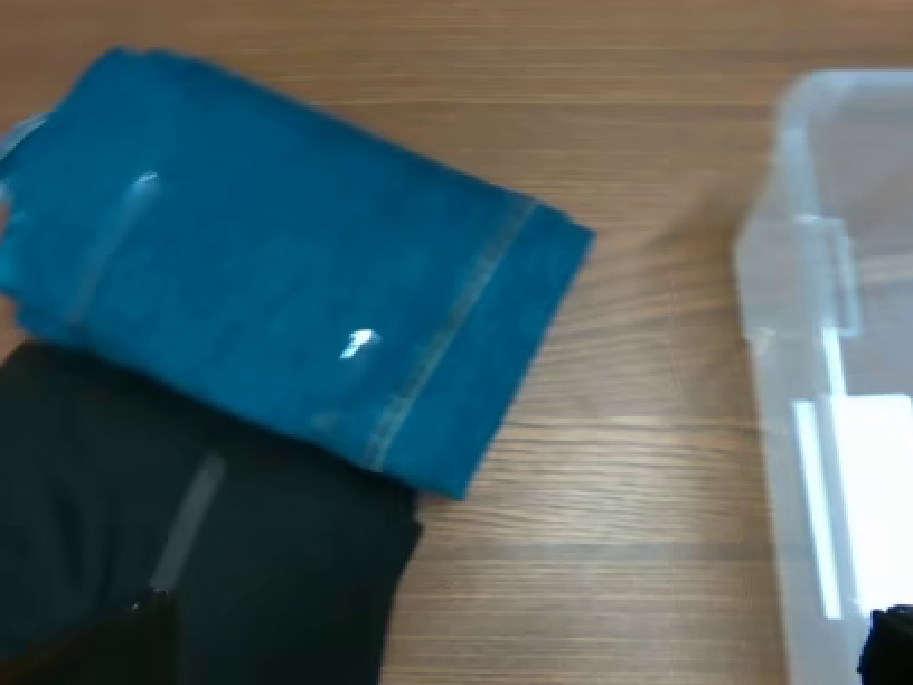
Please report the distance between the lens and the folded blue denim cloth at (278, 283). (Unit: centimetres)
38.6 centimetres.
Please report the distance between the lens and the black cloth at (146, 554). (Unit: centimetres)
36.5 centimetres.
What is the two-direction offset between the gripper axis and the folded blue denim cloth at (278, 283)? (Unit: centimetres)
Left: 13.3 centimetres; down: 5.5 centimetres.
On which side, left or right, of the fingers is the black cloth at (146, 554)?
Left.
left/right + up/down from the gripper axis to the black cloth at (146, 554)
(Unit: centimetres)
Left: 19.3 centimetres; down: 17.1 centimetres.
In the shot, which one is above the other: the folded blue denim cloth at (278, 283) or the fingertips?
The folded blue denim cloth at (278, 283).
